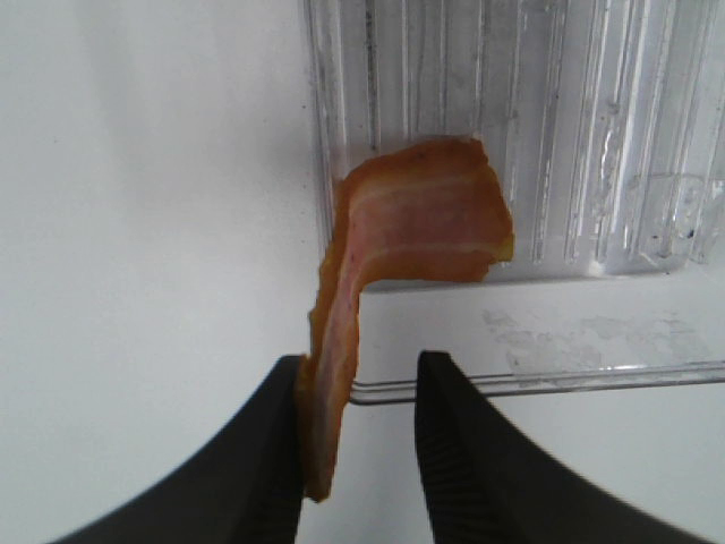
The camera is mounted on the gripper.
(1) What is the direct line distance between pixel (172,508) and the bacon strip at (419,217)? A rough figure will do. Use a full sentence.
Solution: The vector from pixel (172,508) to the bacon strip at (419,217) has a length of 13 cm.
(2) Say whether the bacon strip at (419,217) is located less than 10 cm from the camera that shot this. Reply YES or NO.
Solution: NO
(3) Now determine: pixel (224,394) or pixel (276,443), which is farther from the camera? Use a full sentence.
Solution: From the camera's viewpoint, the farther of pixel (224,394) and pixel (276,443) is pixel (224,394).
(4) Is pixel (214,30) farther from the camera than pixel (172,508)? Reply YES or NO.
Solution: YES
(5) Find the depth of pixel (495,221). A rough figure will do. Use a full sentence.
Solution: From the viewpoint of this photo, pixel (495,221) is 18 cm away.
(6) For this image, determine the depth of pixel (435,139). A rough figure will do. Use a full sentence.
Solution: The camera's distance to pixel (435,139) comes out to 17 cm.
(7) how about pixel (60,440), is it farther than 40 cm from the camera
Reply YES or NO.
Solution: NO
